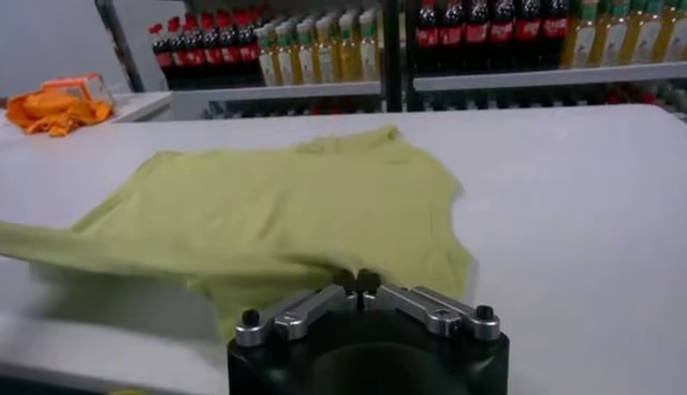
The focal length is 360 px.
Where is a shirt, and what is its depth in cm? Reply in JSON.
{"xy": [280, 209], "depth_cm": 46.2}
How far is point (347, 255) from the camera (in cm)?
36.9
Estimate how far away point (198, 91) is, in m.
1.33
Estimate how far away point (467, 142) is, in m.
0.57
